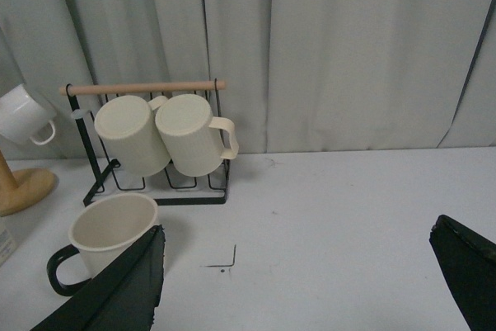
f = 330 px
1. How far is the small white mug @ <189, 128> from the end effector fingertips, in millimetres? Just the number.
340
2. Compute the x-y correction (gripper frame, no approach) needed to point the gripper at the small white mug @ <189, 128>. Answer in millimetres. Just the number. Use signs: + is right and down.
(-98, 114)
